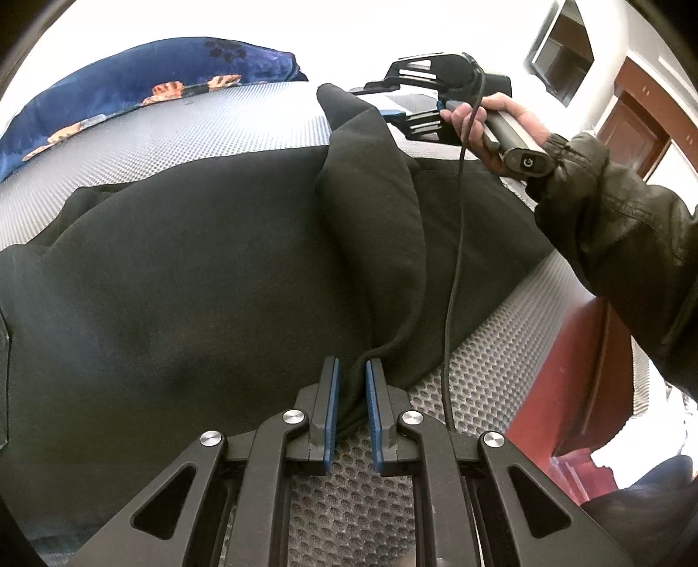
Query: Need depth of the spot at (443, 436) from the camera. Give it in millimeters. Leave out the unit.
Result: 68
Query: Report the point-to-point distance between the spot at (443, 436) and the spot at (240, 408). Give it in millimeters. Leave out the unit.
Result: 88
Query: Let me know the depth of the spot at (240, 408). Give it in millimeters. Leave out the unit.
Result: 108
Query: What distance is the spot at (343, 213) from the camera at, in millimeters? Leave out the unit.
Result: 154
